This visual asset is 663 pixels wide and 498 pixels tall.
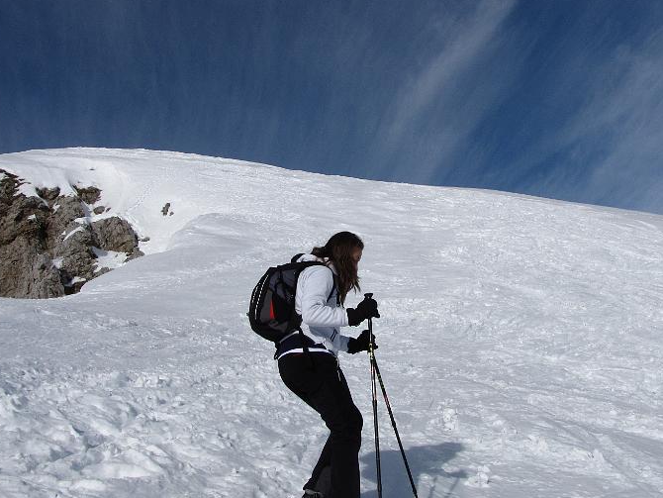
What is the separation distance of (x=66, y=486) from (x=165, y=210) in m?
30.3

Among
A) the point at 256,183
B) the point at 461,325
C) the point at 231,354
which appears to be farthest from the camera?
the point at 256,183

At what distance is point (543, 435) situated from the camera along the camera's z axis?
7.46 metres

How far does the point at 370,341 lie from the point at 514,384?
235 inches

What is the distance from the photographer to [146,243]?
33528 mm

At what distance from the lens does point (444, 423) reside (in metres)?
7.87

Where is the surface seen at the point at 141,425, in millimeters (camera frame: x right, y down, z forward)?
(-2097, 1937, 6541)

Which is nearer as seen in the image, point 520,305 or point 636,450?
point 636,450

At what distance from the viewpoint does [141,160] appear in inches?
1651

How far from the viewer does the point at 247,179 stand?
3520 centimetres

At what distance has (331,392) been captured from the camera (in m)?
4.67

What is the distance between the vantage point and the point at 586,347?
1268 centimetres

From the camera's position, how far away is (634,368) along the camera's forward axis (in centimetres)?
1135

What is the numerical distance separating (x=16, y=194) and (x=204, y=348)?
31.8 meters

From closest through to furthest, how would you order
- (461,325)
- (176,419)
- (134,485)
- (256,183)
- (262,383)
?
(134,485), (176,419), (262,383), (461,325), (256,183)

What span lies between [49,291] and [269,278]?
31686 millimetres

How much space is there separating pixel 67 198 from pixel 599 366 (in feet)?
113

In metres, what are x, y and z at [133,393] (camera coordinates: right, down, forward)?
(-2.49, 1.81, 7.45)

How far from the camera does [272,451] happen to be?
20.8 ft

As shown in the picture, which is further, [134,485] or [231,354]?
[231,354]

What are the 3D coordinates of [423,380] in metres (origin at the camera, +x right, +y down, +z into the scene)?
(1.56, 2.24, 10.08)

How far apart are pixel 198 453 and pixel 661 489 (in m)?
4.70

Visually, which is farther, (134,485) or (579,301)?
(579,301)
